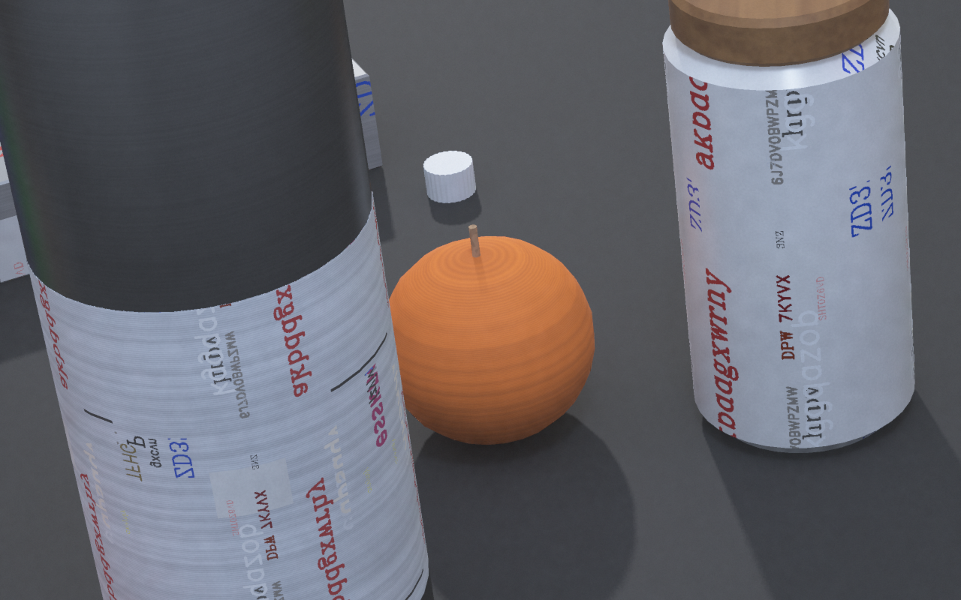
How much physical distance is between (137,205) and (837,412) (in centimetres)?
27.3

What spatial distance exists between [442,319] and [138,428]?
0.176 meters

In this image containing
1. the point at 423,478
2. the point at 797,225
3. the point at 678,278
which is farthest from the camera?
the point at 678,278

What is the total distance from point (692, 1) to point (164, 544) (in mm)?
221

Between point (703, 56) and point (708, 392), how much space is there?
0.378 ft

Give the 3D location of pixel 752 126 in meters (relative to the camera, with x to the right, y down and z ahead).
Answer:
(0.077, -0.049, 0.819)

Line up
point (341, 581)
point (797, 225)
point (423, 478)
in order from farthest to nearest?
point (423, 478) > point (797, 225) > point (341, 581)

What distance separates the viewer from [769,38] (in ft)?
2.643

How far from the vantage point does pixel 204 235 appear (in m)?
0.681

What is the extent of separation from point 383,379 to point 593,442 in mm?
176

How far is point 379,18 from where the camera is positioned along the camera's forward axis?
1.177 metres

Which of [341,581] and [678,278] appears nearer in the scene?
[341,581]

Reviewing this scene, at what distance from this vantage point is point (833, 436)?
872mm

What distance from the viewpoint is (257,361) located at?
701 mm

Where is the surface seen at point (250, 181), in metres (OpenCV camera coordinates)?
(-0.054, -0.028, 0.678)

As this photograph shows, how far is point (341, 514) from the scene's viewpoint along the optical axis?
73.3cm

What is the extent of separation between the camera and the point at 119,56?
656 millimetres

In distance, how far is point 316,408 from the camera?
28.16 inches

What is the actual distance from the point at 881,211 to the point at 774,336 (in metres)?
0.049

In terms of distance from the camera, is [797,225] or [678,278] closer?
[797,225]

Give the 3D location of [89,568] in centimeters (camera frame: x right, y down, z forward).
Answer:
(-11.8, 8.1, 87.3)

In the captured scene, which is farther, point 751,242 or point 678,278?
point 678,278

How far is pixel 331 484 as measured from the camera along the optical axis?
0.728m
